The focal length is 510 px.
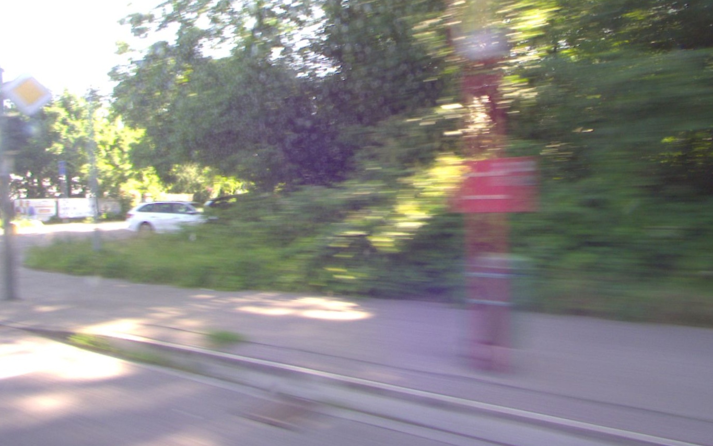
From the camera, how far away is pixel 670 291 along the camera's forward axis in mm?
6126

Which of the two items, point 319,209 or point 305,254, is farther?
point 319,209

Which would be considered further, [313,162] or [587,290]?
[313,162]

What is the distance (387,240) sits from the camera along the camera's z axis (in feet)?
27.6

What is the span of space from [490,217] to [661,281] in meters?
3.53

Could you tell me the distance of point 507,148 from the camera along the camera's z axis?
1044 cm

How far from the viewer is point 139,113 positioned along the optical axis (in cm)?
2124

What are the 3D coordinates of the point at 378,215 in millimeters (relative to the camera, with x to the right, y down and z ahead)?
(386, -132, 9020)

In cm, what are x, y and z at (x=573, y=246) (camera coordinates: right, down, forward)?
(304, 31, 722)

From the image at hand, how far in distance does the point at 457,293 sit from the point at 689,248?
115 inches

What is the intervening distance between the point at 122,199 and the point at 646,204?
113 feet

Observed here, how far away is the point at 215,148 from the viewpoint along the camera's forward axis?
18450 mm

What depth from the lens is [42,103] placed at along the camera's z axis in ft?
27.9

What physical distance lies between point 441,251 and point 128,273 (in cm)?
673

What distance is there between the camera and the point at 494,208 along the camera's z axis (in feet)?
13.7

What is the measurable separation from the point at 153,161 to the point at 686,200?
741 inches

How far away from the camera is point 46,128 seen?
3220 cm

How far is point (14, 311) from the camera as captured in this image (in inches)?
297

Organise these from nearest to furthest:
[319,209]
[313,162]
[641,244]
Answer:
[641,244], [319,209], [313,162]

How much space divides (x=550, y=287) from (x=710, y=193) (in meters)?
3.73

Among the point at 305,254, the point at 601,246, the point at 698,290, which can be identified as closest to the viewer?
the point at 698,290

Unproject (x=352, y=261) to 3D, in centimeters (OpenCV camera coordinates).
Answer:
(-6, 60, 831)
